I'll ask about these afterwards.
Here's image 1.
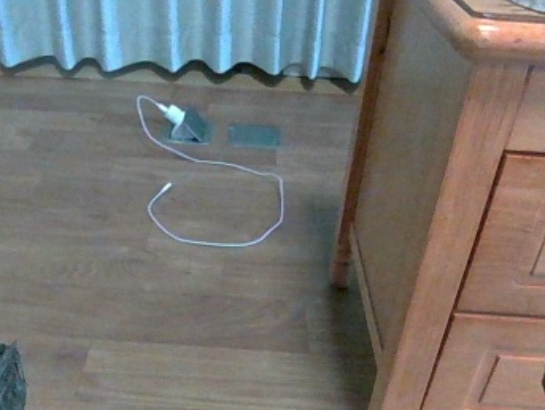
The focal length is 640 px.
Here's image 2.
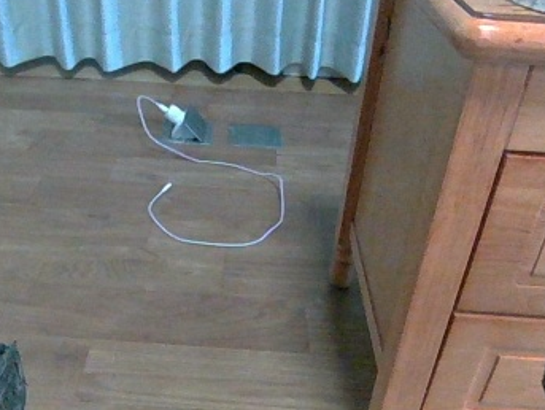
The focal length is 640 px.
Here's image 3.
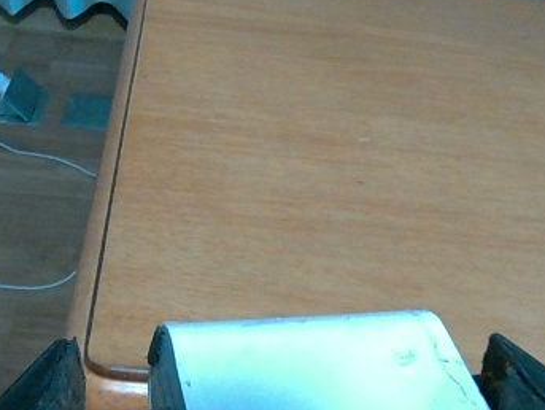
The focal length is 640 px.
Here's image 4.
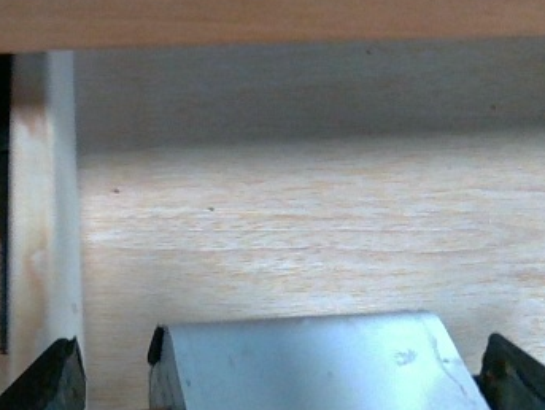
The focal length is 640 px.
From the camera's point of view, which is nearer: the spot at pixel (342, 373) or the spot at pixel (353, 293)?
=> the spot at pixel (342, 373)
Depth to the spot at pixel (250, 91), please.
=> approximately 0.250 metres
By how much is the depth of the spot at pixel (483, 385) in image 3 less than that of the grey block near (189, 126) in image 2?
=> 1.328 metres
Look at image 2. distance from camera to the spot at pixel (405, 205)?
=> approximately 0.605 metres
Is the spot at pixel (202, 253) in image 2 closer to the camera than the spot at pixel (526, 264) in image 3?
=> no
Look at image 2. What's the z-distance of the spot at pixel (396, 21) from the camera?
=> approximately 0.712 metres
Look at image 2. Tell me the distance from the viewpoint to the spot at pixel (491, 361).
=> approximately 0.572 metres
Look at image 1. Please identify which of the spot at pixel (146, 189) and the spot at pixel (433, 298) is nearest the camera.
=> the spot at pixel (433, 298)
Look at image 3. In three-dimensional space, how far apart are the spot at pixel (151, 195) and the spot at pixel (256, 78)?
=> approximately 0.125 metres
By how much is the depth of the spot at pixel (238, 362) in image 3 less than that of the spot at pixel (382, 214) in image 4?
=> 0.148 metres
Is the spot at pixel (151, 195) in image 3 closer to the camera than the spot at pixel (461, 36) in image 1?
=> yes
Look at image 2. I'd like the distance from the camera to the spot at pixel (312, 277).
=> approximately 1.022 metres
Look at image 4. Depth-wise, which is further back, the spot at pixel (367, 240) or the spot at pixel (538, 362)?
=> the spot at pixel (367, 240)
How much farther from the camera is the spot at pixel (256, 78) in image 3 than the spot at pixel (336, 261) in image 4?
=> 0.139 metres
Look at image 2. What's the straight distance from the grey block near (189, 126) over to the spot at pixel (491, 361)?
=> approximately 0.984 metres
